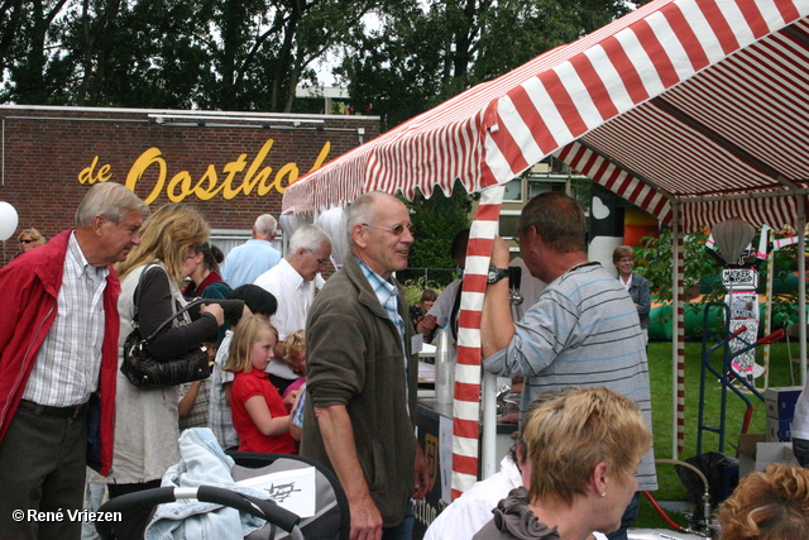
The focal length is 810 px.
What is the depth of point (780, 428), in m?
5.352
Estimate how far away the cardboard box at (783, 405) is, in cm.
537.9
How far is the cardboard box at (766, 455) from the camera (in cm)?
466.2
